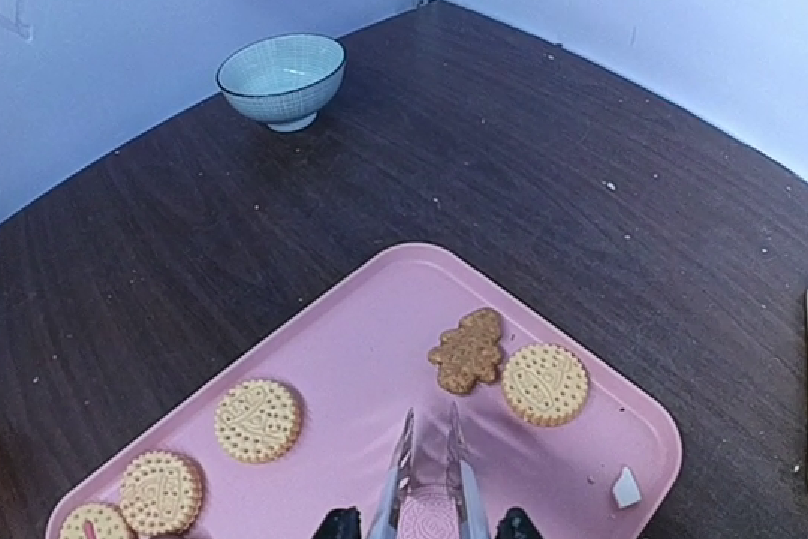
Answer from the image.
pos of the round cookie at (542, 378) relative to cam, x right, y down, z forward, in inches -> (2.6, 2.6, 10.4)
